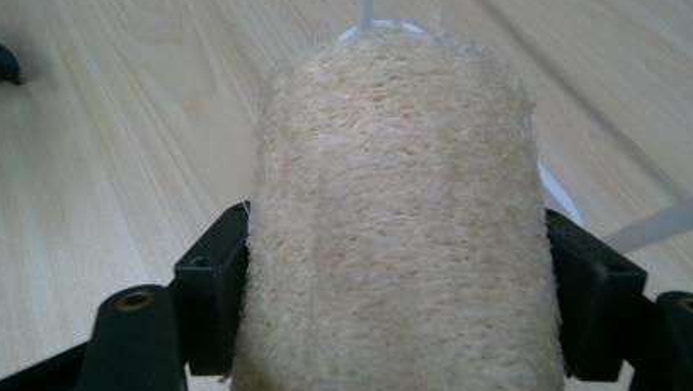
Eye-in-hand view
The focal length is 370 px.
Camera distance of the point at (x=244, y=187)?
=> The z-distance from the camera to the point at (x=244, y=187) is 188 millimetres.
Is the loofah sponge at (x=392, y=238) further back in the scene than the point at (x=566, y=72)?
=> no
What's the depth to the point at (x=678, y=306)?
=> The photo places the point at (x=678, y=306) at a depth of 60 millimetres.
camera to the point at (x=528, y=143) distance pls
=> From the viewpoint of this photo, the point at (x=528, y=143) is 75 millimetres away.
How far back from the lens is the point at (x=201, y=356)?
=> The point at (x=201, y=356) is at a depth of 71 millimetres.
If you measured straight from the point at (x=201, y=356) to the loofah sponge at (x=392, y=238) with a ruler, what would you get?
=> Measured in 3D, the distance from the point at (x=201, y=356) to the loofah sponge at (x=392, y=238) is 43 millimetres.
